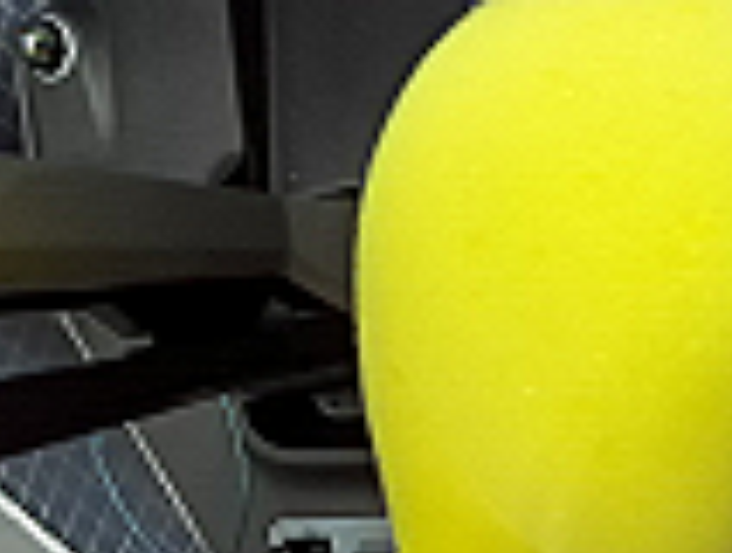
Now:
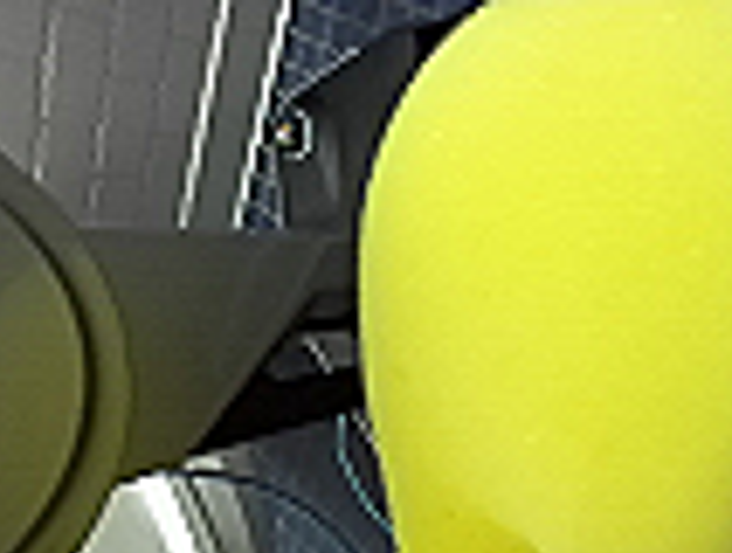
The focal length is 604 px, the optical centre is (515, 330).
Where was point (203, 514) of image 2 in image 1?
out of view
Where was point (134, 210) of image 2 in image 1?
out of view
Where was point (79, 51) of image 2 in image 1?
out of view
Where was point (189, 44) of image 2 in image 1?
out of view
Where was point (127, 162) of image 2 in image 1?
out of view
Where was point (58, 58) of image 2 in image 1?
out of view
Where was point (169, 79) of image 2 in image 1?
out of view
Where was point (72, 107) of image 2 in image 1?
out of view
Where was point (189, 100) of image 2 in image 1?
out of view
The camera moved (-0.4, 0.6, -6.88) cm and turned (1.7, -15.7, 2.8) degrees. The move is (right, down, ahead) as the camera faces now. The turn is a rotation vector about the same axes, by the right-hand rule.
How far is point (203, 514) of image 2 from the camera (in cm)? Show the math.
In image 1: out of view, so can't triangulate
Depth by eye ≈ 63.7 cm
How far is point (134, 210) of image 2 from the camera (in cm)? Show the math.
In image 1: out of view, so can't triangulate
Depth by eye ≈ 108.1 cm
